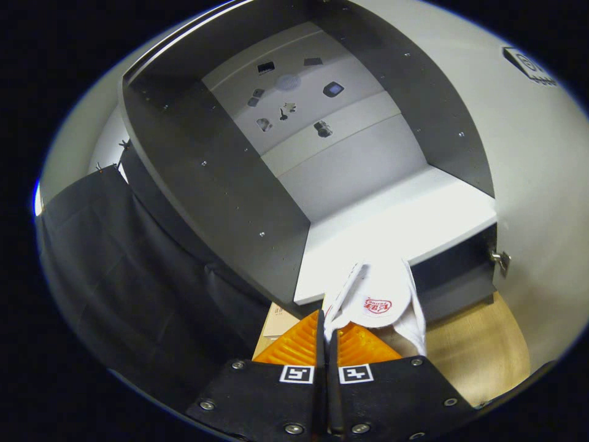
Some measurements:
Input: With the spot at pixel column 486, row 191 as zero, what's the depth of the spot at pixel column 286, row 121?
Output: Relative to the camera, the spot at pixel column 286, row 121 is deeper than the spot at pixel column 486, row 191 by 9.3 in.
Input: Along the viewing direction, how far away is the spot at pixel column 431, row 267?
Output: The spot at pixel column 431, row 267 appears at a camera distance of 13.8 in.
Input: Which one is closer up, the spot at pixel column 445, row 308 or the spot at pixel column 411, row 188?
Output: In the comparison between the spot at pixel column 445, row 308 and the spot at pixel column 411, row 188, the closer to the camera is the spot at pixel column 445, row 308.
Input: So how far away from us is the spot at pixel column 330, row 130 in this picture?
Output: The estimated depth of the spot at pixel column 330, row 130 from the camera is 16.2 in.
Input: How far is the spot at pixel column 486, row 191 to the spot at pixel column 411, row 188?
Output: The 3D distance between the spot at pixel column 486, row 191 and the spot at pixel column 411, row 188 comes to 6.9 in.
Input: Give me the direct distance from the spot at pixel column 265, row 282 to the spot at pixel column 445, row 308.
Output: The actual distance between the spot at pixel column 265, row 282 and the spot at pixel column 445, row 308 is close to 12.5 in.
